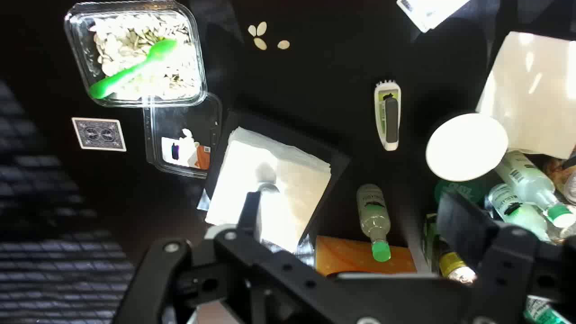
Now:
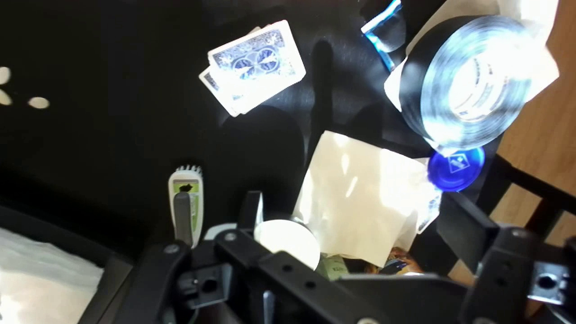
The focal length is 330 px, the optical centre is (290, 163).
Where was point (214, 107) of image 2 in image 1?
[408, 27]
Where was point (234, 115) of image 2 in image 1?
[424, 31]
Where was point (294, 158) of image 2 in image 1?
[477, 63]
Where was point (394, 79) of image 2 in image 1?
out of view
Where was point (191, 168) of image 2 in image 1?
[389, 82]
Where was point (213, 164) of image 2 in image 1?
[405, 77]
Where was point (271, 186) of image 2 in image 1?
[455, 91]
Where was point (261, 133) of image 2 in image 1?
[447, 43]
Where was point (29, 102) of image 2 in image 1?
[278, 45]
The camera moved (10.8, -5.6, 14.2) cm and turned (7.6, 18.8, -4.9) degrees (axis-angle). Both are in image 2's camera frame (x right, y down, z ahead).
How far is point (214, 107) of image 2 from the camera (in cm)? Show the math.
Match in image 1: (408, 27)
Lens distortion: small
Without the rotation = (408, 27) rotated by (-7.6, -18.8, 4.9) degrees = (301, 88)
Disparity in x = 301 - 214 = 87 px
Pixels from centre = 301 - 290 = 11 px
Depth = (focal length * move right - pixels from centre * move ahead) / disparity = (330 * 10.8 - 11 * 14.2) / 87 = (3564 - 156.2) / 87 = 3407.8 / 87 = 39.2 cm
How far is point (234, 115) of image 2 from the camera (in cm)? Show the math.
Match in image 1: (424, 31)
Lens distortion: small
Without the rotation = (424, 31) rotated by (-7.6, -18.8, 4.9) degrees = (314, 94)
Disparity in x = 314 - 234 = 80 px
Pixels from centre = 314 - 290 = 24 px
Depth = (focal length * move right - pixels from centre * move ahead) / disparity = (330 * 10.8 - 24 * 14.2) / 80 = (3564 - 340.8) / 80 = 3223.2 / 80 = 40.3 cm
